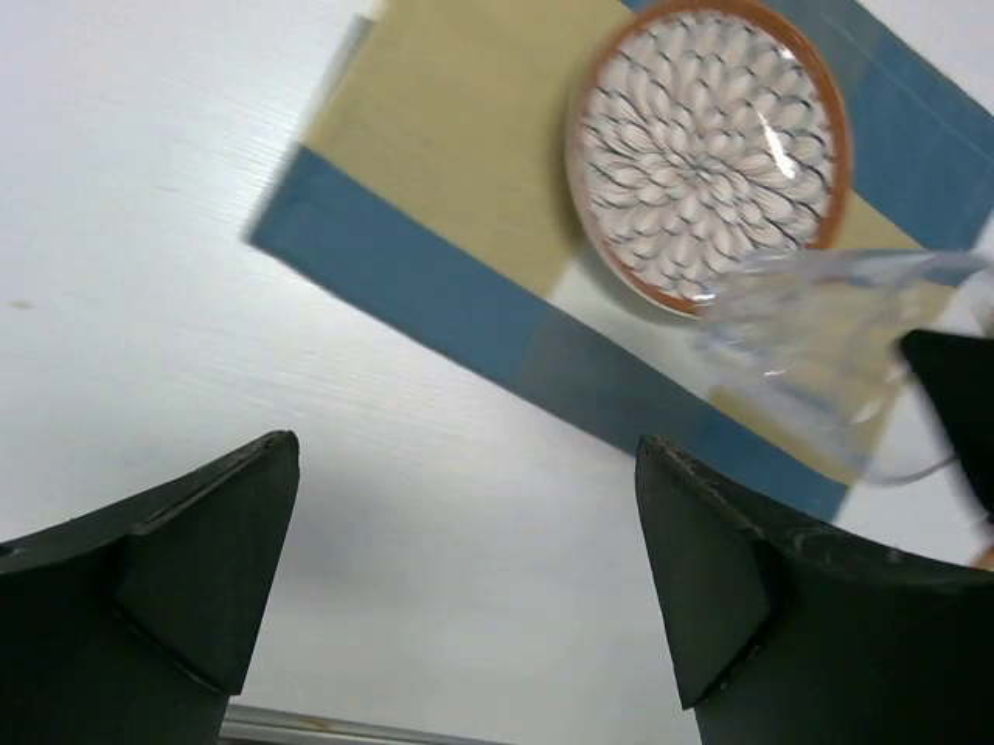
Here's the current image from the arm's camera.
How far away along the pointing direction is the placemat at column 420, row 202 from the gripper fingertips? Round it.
24cm

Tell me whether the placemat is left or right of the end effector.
Left

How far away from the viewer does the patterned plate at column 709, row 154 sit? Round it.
42cm

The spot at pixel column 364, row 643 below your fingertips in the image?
Yes

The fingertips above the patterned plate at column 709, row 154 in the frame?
No

